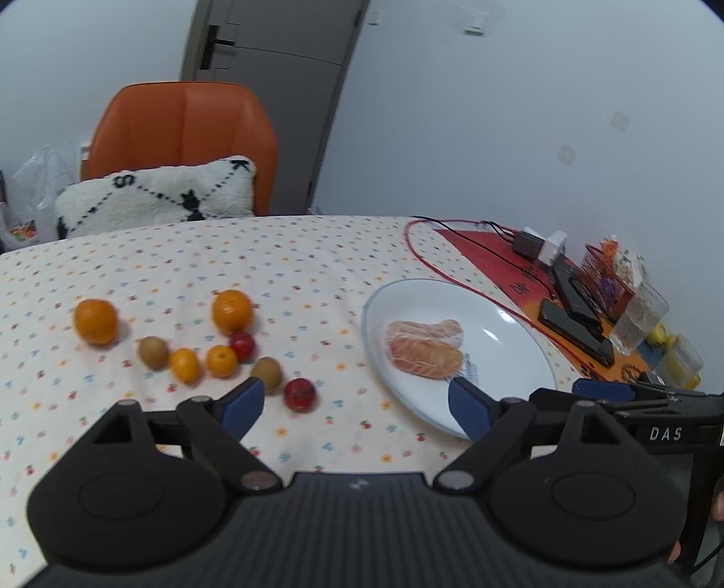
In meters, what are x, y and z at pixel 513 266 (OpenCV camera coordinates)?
(0.304, -0.068, 0.605)

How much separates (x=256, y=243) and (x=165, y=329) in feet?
0.612

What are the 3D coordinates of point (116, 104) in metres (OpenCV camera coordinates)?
(-0.552, -0.451, 0.515)

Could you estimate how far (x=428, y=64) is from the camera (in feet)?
3.659

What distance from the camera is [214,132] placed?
2.347ft

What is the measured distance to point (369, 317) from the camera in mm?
301

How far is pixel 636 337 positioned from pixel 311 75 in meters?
1.849

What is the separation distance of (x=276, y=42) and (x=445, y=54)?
873 millimetres

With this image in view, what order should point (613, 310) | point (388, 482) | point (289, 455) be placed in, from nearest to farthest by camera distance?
point (388, 482) → point (289, 455) → point (613, 310)

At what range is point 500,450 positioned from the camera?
0.069 m

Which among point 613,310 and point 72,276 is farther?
point 613,310

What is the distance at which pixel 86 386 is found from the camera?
19.3cm

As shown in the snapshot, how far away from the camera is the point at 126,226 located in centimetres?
54.7

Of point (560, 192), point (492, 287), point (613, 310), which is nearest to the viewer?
point (492, 287)

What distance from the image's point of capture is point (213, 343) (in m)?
0.272

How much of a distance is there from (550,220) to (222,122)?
94.5 cm

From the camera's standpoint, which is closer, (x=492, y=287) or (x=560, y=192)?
(x=492, y=287)

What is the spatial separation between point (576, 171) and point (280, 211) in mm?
1698

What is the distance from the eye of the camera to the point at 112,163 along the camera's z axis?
0.544 m

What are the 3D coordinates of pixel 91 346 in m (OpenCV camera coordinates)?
(-0.231, 0.039, 0.221)

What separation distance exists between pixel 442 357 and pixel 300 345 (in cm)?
12.8

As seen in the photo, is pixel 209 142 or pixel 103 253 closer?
pixel 103 253

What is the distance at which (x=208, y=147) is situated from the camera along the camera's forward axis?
726mm
